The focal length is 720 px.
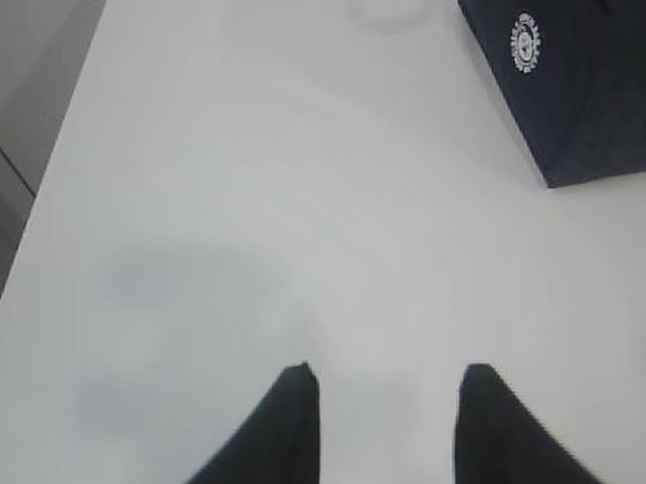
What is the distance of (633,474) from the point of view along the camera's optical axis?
0.330m

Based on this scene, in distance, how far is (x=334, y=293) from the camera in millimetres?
421

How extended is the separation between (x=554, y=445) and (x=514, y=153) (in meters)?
0.394

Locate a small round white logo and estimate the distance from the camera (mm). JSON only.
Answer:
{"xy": [527, 44], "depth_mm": 420}

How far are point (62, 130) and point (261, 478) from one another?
1.696ft

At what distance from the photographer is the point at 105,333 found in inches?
17.06

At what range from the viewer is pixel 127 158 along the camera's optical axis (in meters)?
0.522

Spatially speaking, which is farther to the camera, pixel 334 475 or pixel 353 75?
pixel 353 75

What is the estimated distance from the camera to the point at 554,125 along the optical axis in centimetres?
40.9

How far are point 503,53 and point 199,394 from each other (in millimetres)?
282

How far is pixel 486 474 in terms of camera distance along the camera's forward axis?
0.302 ft

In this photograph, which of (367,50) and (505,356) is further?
(367,50)

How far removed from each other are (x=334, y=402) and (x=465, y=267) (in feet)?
0.358

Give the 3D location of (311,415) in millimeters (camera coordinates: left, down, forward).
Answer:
(2, 25, 104)

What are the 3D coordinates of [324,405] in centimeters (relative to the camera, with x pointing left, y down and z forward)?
(-0.1, 8.5, 38.0)

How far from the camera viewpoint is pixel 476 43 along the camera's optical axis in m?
0.533

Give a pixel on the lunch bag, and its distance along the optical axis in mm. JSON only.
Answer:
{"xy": [608, 72], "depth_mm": 355}

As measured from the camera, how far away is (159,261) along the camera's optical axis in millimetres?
459
